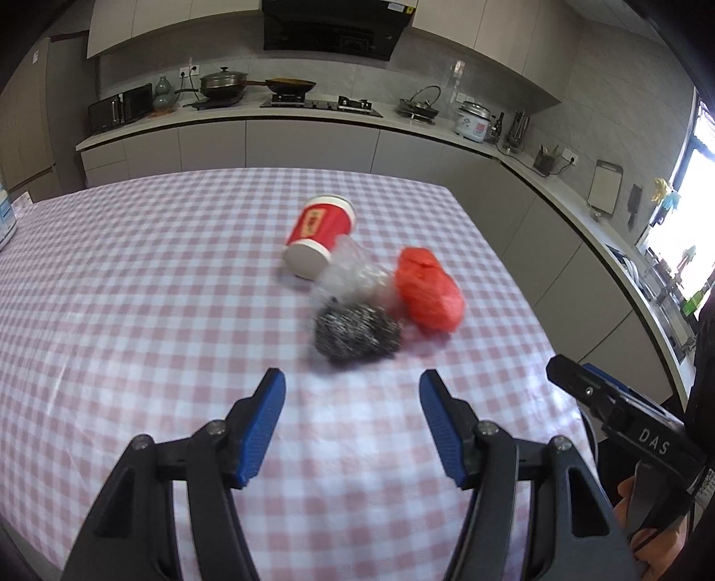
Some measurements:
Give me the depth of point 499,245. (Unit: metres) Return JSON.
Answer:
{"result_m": 1.58}
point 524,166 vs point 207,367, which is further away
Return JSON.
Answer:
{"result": "point 524,166"}
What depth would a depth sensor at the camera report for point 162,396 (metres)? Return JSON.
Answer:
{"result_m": 0.18}
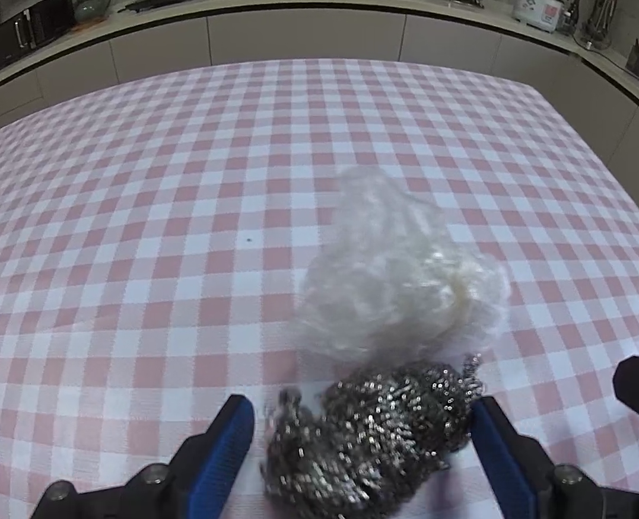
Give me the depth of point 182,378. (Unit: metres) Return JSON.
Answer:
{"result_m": 0.14}
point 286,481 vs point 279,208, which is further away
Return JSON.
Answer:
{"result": "point 279,208"}
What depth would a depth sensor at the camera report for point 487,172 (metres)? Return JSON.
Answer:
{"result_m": 0.23}
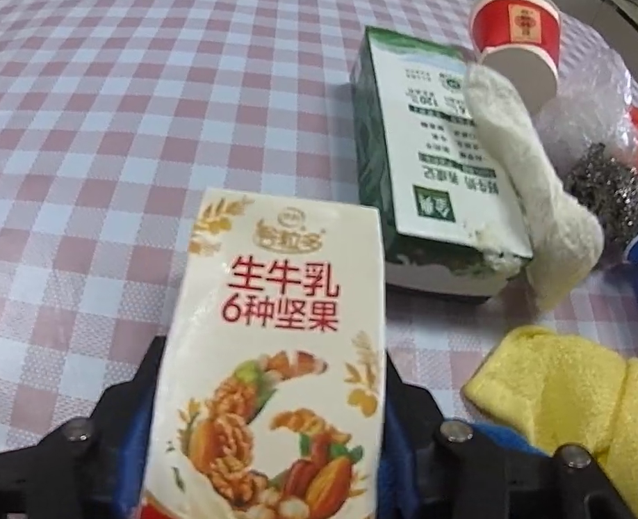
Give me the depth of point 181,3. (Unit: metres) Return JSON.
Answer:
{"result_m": 0.23}
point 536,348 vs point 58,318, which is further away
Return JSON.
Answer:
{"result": "point 536,348"}
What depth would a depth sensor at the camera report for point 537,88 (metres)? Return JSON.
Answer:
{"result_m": 0.21}
